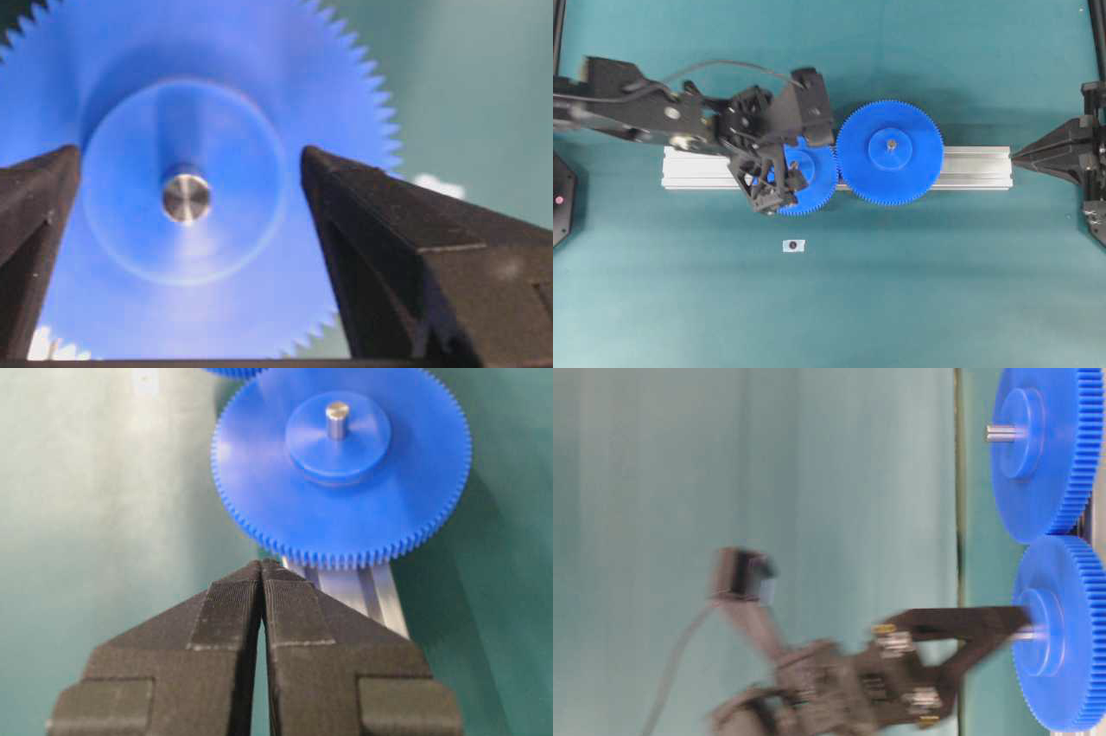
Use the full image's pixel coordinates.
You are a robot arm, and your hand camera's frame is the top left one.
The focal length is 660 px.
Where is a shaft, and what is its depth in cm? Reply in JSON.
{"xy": [188, 197], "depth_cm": 16.1}
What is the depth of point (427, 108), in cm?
24.4
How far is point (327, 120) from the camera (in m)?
0.187
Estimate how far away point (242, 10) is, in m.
0.182
